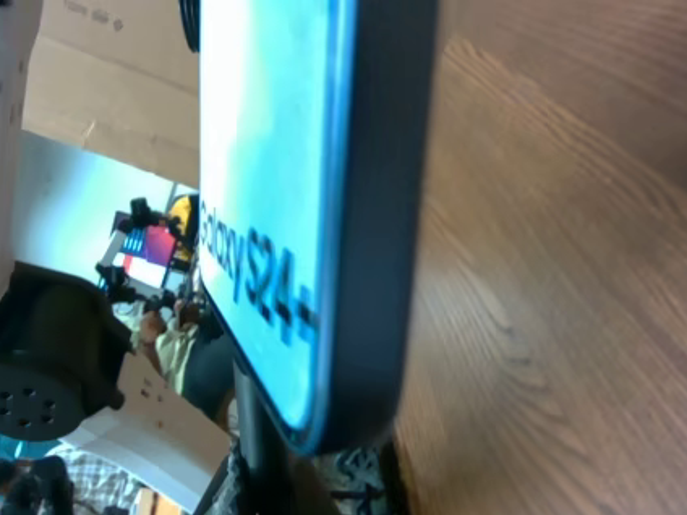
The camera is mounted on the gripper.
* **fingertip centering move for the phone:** right by 0.6 cm and up by 6.1 cm
